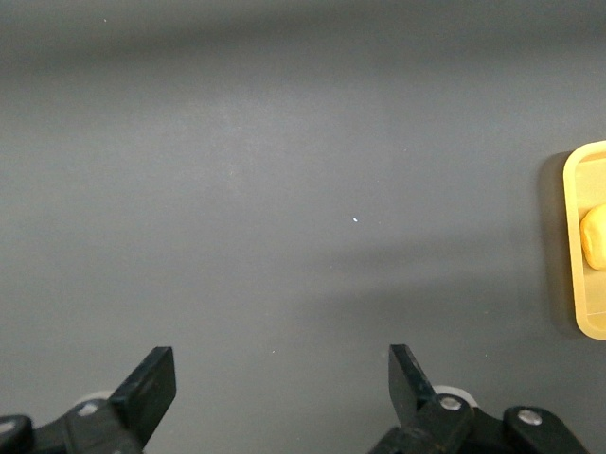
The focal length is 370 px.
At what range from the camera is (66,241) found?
0.524 meters

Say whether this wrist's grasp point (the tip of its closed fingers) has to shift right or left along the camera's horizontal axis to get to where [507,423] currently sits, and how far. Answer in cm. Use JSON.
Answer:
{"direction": "right", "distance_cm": 6.5}

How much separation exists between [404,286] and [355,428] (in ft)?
0.759

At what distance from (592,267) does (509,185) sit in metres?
0.155

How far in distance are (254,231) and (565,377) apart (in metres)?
0.497

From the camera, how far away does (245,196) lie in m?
0.508

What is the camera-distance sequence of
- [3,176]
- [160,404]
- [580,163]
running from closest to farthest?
1. [160,404]
2. [580,163]
3. [3,176]

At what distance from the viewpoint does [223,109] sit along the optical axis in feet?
1.618

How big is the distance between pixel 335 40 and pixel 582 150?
34.6cm

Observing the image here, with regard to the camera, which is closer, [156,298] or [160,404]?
[160,404]

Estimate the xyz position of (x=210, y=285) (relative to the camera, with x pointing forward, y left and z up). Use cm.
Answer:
(52.6, 13.6, -7.8)

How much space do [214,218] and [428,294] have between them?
0.320m

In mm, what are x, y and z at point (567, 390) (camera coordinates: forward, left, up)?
(530, -381, -232)

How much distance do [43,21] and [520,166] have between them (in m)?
0.668

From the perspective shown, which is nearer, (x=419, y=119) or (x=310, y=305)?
(x=419, y=119)

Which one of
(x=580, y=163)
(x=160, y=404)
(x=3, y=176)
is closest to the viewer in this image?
(x=160, y=404)

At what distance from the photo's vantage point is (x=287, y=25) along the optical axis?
0.478 meters

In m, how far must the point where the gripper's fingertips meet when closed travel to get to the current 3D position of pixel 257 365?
0.404

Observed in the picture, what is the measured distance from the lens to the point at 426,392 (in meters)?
0.115

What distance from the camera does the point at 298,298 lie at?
1.719 feet

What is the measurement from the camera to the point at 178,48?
485mm

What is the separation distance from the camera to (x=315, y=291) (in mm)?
522

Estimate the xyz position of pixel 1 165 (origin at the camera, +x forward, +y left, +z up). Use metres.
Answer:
(0.513, 0.429, 0.092)

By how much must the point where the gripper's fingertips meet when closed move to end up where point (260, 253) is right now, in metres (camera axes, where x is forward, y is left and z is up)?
(0.353, 0.053, 0.031)

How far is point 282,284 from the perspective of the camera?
522mm

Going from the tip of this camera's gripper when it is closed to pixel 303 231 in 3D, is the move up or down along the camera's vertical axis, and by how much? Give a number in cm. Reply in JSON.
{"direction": "up", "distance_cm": 6.2}
